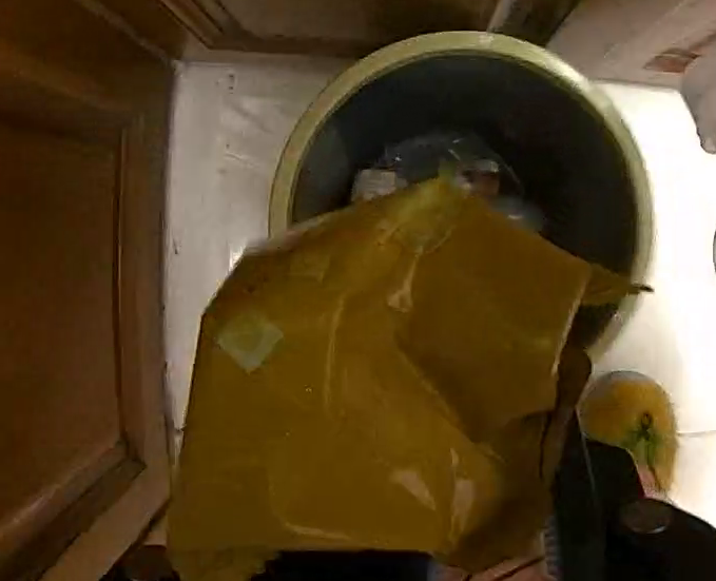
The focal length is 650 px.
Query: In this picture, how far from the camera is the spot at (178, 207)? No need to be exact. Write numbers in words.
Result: six hundred fifty-five millimetres
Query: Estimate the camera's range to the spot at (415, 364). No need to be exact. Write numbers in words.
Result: eighty-three millimetres
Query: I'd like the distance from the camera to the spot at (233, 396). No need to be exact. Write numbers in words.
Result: eighty millimetres
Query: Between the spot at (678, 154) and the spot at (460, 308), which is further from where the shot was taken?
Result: the spot at (678, 154)
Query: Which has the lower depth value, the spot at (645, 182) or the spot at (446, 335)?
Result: the spot at (446, 335)
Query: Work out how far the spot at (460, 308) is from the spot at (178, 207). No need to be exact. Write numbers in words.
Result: six hundred ten millimetres
